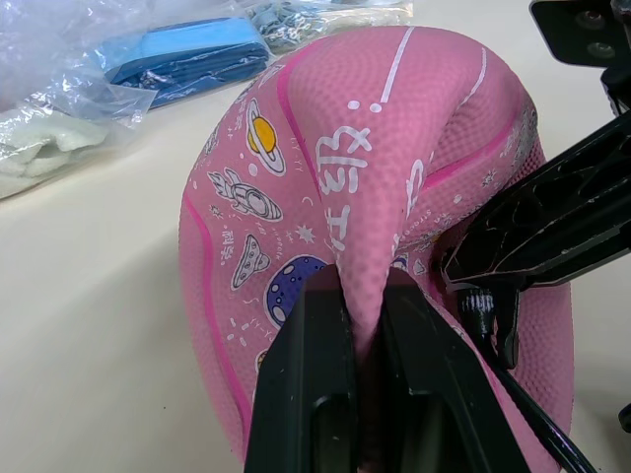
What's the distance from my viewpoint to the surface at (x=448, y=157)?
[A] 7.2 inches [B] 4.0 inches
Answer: B
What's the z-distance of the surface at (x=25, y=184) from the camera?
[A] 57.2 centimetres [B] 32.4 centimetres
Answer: B
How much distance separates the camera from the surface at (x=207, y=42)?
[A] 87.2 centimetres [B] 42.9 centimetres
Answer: B
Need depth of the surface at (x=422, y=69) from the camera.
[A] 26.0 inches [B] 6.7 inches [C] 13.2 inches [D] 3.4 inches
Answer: D
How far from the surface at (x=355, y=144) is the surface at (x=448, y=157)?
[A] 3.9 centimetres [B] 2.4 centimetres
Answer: A
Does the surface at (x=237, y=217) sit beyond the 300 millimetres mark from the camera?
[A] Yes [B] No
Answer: B
